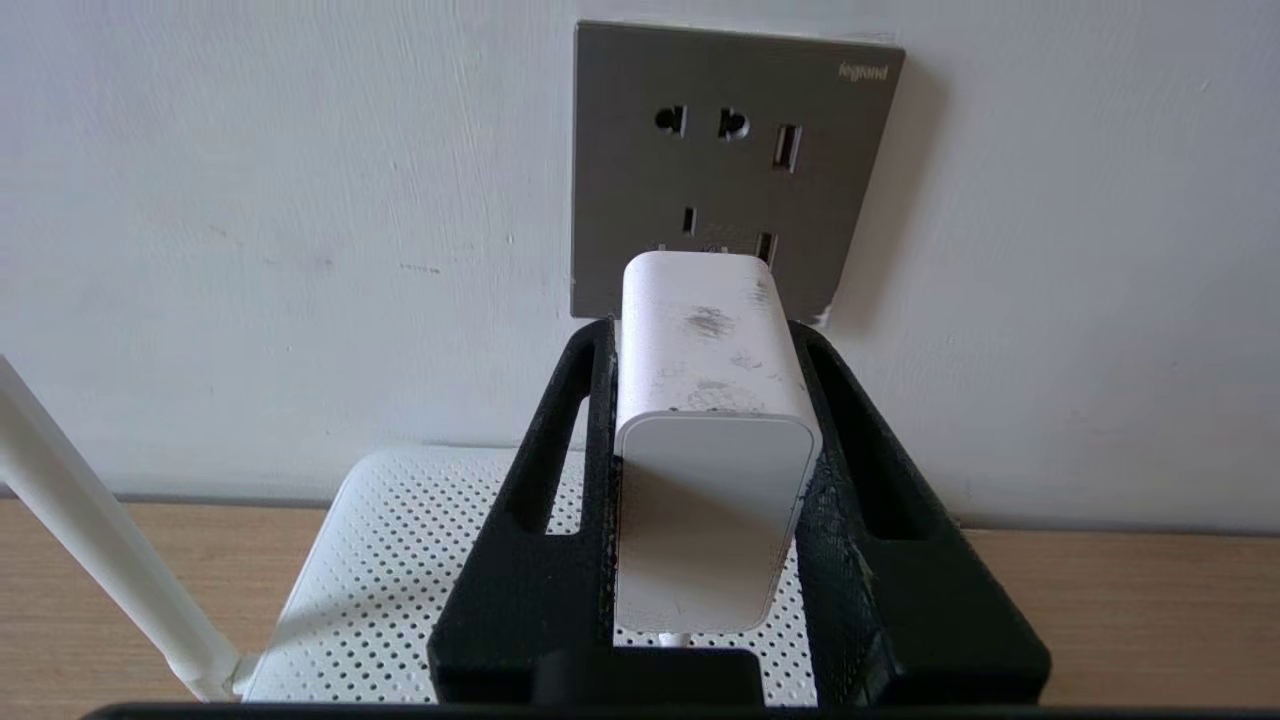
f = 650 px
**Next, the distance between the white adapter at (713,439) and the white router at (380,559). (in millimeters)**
The Euclidean distance from the white adapter at (713,439) to the white router at (380,559) measures 176 millimeters.

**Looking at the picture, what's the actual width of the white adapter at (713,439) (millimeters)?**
For the white adapter at (713,439), the width is 28 millimeters.

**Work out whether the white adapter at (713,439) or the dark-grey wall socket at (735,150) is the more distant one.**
Between the white adapter at (713,439) and the dark-grey wall socket at (735,150), the greater distance from the camera belongs to the dark-grey wall socket.

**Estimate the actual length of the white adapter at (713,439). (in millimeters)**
The longest visible dimension of the white adapter at (713,439) is 67 millimeters.

